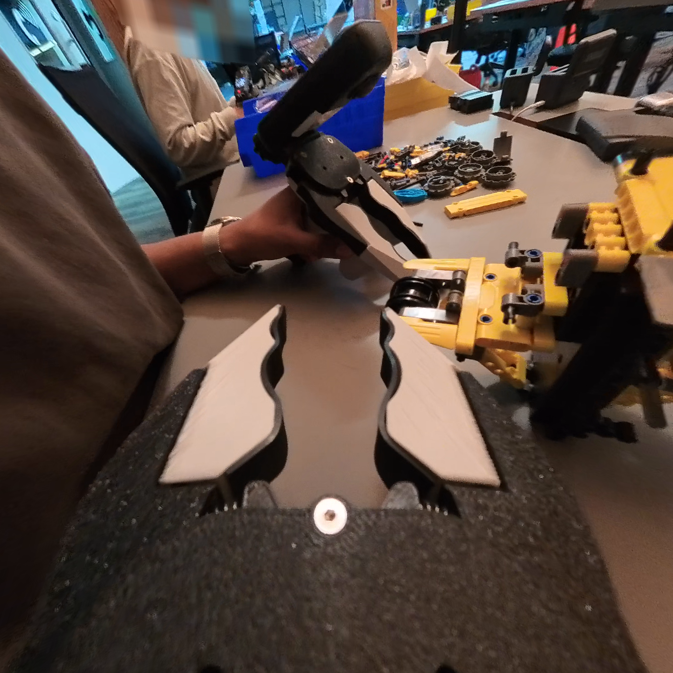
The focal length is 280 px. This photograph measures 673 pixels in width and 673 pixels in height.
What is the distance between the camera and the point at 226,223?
319mm

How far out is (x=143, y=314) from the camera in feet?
0.817

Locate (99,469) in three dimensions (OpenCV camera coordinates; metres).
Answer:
(-0.164, 0.092, 0.196)

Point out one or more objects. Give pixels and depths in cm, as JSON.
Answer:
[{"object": "vehicle", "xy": [488, 302], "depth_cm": 14.7}, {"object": "blue bin", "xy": [349, 123], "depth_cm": 53.6}, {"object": "tyre", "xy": [415, 295], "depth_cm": 16.1}, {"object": "yellow beam", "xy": [486, 204], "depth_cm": 33.5}]

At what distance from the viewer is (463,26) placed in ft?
3.980

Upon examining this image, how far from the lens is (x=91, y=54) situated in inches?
135.35

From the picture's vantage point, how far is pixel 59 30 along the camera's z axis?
3237 millimetres

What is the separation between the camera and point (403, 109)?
732 mm

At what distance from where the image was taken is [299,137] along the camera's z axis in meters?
0.232

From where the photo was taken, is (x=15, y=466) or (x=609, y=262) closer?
(x=609, y=262)

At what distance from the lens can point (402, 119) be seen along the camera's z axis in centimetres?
66.9

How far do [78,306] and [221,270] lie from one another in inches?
5.41

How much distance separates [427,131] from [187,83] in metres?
0.925

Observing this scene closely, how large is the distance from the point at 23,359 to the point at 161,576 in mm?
195

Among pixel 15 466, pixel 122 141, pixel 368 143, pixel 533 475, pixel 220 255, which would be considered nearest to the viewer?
pixel 533 475

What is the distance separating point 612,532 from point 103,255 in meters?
0.361

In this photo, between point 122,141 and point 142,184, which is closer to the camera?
point 122,141

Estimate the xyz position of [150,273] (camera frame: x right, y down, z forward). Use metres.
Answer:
(-0.181, -0.061, 0.275)
